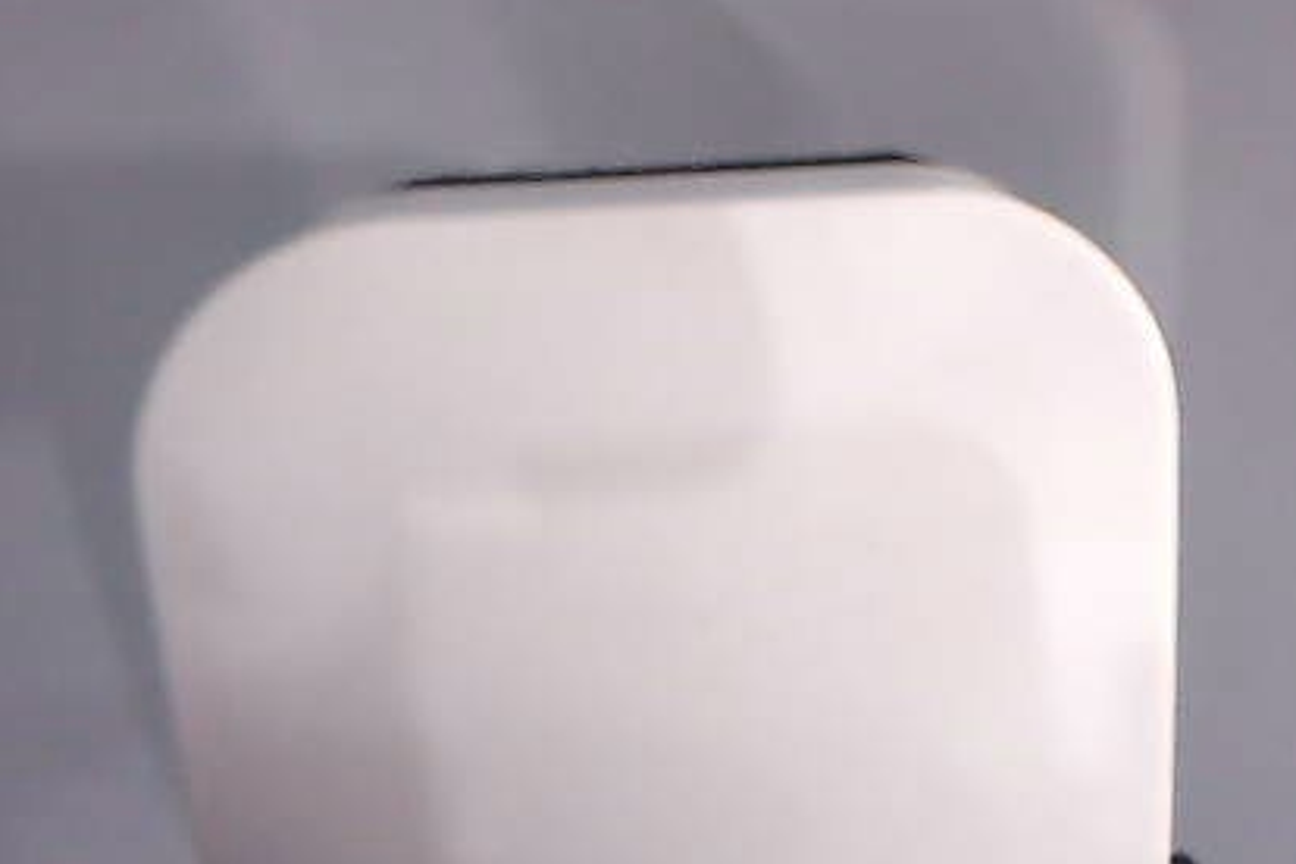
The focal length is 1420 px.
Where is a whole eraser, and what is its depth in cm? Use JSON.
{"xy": [665, 555], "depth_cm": 7.9}
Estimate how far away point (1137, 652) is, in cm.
8.5
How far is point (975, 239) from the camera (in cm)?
7.7
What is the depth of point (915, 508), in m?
0.08
